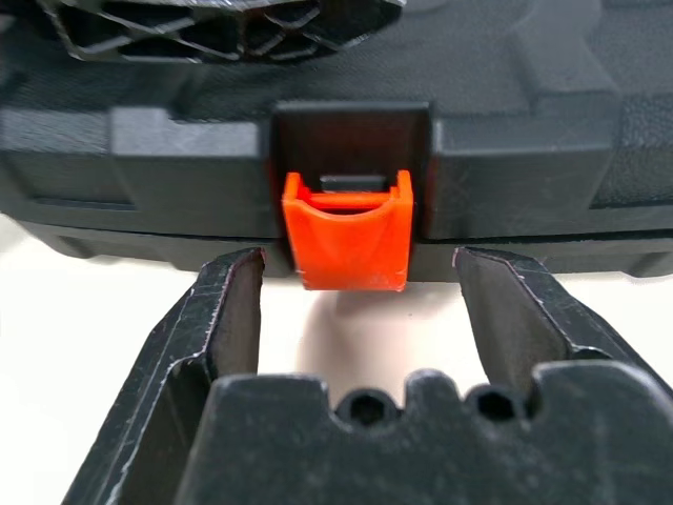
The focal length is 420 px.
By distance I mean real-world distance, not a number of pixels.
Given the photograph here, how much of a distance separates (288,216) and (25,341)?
0.103 meters

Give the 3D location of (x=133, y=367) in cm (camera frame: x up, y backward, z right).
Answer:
(-1.7, -6.0, -2.9)

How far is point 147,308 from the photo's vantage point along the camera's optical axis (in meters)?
0.136

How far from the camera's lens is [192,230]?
11.4 cm

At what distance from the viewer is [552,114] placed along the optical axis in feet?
0.289

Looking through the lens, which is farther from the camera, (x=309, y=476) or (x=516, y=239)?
(x=516, y=239)

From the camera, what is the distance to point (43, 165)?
10.0 cm

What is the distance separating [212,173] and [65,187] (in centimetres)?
4.4

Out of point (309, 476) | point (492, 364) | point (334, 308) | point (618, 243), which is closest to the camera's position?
point (309, 476)

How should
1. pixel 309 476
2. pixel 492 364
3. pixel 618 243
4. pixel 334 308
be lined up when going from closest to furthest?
pixel 309 476 < pixel 492 364 < pixel 618 243 < pixel 334 308

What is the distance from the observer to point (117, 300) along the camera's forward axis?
13.8 cm

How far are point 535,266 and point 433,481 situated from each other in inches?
2.01

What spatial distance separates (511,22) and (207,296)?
105 mm

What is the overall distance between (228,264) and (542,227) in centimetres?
7.6

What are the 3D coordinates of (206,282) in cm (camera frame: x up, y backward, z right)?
(-0.6, -7.7, -2.3)

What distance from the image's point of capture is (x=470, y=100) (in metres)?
0.091

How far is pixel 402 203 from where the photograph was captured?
8.9 cm

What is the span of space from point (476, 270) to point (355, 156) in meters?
0.039

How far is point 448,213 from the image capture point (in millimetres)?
98

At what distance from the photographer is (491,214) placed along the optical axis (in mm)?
98

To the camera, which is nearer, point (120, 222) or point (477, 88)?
point (477, 88)

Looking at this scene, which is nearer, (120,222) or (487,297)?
(487,297)

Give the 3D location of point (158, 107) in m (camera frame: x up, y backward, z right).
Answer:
(0.032, -0.094, -0.039)
